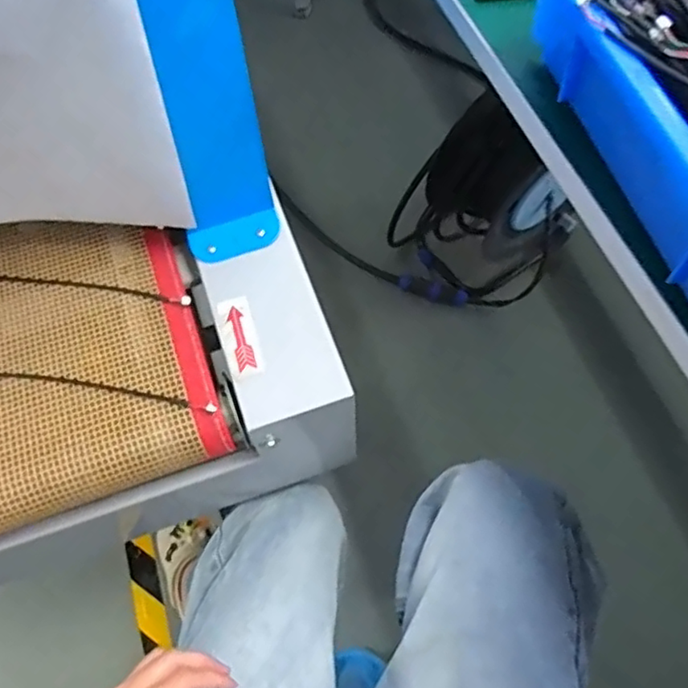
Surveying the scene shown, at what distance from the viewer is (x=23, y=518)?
1.575ft

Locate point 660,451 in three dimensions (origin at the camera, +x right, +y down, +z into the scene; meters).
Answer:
(0.472, 0.160, 0.956)

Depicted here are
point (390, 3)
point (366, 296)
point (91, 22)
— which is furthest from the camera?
point (390, 3)

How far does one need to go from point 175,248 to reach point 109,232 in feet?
0.192

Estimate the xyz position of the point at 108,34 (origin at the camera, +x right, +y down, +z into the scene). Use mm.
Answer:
(-137, -180, 349)

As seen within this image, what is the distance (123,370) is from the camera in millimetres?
501

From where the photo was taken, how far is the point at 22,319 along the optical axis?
1.721 ft

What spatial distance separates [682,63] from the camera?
0.329 metres

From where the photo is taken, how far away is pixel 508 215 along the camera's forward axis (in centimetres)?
100.3

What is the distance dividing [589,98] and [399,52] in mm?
1122

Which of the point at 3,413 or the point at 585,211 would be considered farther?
the point at 3,413

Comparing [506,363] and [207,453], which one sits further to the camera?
[506,363]

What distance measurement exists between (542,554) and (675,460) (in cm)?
54.1

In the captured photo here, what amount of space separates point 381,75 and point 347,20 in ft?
0.674

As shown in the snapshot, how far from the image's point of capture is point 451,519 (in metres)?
0.547

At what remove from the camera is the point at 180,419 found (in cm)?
48.1

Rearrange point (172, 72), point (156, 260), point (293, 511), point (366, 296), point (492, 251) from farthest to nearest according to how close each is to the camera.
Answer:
point (366, 296) > point (492, 251) > point (293, 511) > point (156, 260) > point (172, 72)

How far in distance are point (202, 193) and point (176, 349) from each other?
12.9 cm

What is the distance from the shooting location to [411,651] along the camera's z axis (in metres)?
0.505

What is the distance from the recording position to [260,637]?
0.516 metres

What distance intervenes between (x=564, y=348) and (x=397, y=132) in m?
0.577

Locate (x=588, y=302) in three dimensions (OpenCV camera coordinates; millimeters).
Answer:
(422, -72, 1092)

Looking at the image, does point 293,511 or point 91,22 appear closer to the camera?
point 91,22
